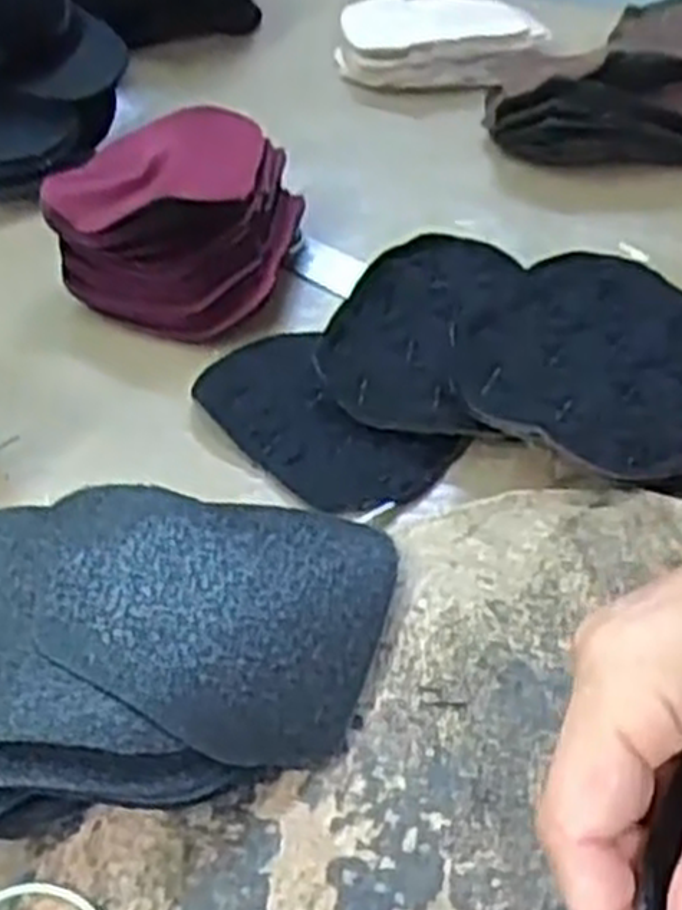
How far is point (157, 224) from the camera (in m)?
0.461
